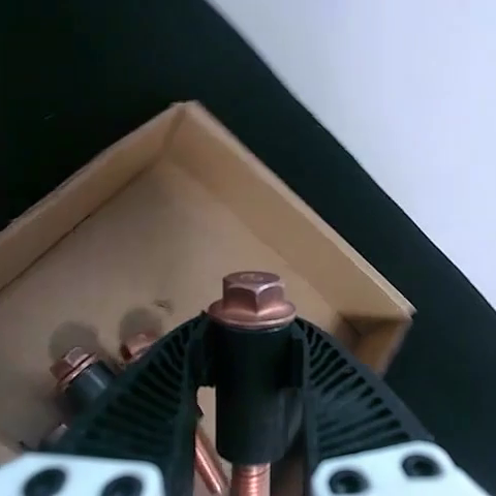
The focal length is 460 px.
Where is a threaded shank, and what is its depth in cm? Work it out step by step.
Location: (251, 482)
Edge pixels: (231, 479), (270, 479)
Apparent size = 270 - 231 = 39 px
Real size: about 1.0 cm
Distance = focal length * real size / apparent size = 460 * 1.0 / 39 = 11.8 cm
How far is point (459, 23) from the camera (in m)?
0.239
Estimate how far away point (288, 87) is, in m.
0.315
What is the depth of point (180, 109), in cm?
23.1
